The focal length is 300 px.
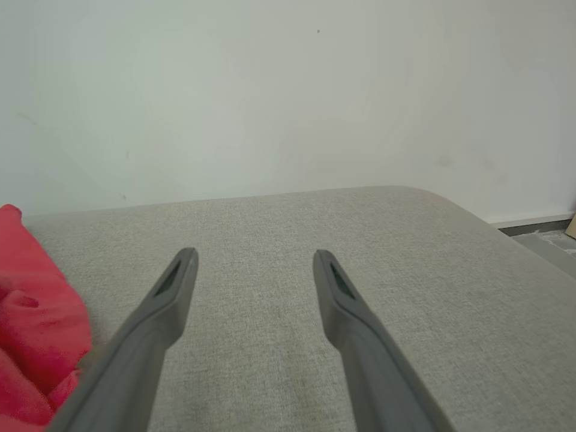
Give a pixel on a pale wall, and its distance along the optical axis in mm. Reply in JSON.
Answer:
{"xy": [260, 89], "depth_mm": 551}

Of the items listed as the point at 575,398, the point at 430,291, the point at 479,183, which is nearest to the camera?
the point at 575,398

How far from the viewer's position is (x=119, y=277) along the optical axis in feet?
0.734

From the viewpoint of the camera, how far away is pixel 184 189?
61.8cm

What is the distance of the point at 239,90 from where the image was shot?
54.1 cm

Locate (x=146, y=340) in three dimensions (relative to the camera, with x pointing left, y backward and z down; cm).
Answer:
(3.5, -7.0, 3.1)

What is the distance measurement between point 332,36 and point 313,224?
1.305 feet

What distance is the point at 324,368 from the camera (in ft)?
0.564

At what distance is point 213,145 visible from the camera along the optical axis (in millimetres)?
582

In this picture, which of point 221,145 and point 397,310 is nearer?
point 397,310

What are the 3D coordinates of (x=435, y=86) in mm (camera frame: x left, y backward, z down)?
(-300, -634, -265)

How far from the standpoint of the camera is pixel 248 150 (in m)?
0.606

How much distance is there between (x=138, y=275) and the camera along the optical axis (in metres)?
0.227

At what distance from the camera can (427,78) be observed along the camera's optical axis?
62.1 cm

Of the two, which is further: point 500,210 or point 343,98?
point 500,210

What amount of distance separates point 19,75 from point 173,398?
583 millimetres

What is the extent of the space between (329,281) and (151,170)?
0.576 metres

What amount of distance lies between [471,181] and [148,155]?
2.548 feet
